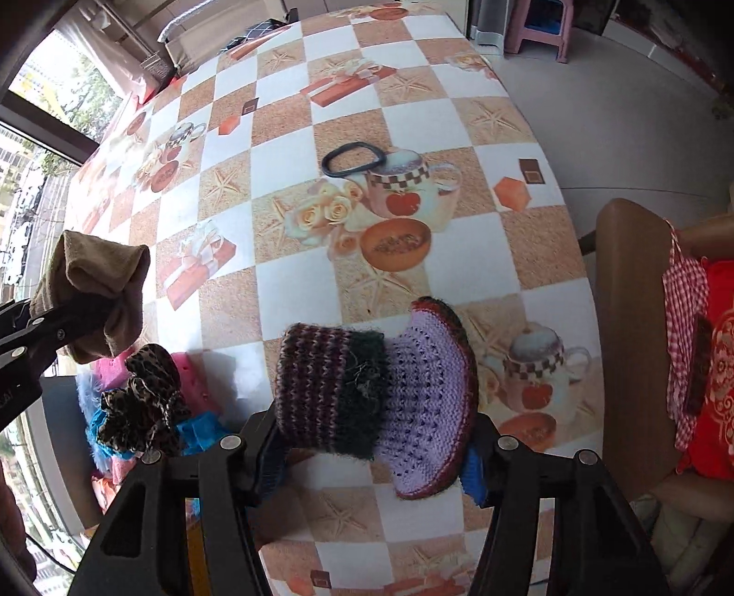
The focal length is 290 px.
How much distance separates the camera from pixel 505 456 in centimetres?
6.4

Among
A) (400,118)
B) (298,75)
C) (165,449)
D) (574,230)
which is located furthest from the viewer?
(298,75)

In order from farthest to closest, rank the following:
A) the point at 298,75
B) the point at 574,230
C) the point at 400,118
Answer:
the point at 298,75
the point at 400,118
the point at 574,230

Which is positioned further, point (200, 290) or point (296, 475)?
point (200, 290)

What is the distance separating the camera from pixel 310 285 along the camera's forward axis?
8.38 inches

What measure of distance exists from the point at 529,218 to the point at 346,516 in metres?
0.28

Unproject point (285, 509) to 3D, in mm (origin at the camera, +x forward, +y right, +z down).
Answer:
(191, -72, 183)

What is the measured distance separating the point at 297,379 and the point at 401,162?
0.644 ft

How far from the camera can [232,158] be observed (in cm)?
24.5

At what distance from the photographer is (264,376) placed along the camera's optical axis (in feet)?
0.68

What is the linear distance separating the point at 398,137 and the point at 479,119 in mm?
79

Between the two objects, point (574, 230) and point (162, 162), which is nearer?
point (574, 230)

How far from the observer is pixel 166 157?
0.884 feet

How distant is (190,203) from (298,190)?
12.9 cm

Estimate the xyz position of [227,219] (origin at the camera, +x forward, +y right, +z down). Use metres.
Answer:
(0.235, -0.128, -0.074)

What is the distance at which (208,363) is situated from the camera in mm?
218

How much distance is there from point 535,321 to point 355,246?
0.475 feet

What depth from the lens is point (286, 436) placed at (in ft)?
0.26

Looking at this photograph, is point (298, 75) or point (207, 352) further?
point (298, 75)

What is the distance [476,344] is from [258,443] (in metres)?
0.16

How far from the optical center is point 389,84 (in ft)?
0.75

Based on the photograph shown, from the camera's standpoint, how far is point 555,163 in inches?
28.93

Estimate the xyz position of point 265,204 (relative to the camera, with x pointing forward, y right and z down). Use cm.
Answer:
(23.0, -8.9, -8.2)
